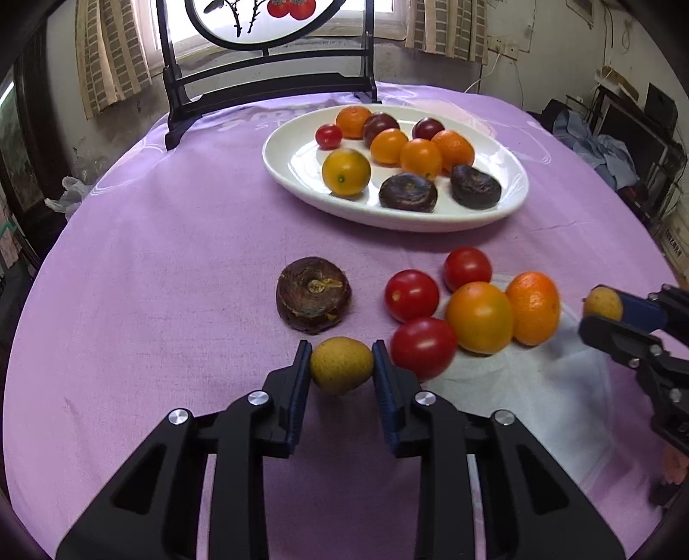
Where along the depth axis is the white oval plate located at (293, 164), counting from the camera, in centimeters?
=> 23.3 centimeters.
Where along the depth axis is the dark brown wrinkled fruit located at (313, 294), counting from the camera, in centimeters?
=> 13.6 centimeters.
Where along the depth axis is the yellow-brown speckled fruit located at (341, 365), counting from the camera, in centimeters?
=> 10.4 centimeters.
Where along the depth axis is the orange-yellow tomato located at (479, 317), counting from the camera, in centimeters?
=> 11.6 centimeters.
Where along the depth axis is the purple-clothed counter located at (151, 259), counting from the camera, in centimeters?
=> 17.2 centimeters.
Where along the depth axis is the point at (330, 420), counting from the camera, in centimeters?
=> 11.4 centimeters.
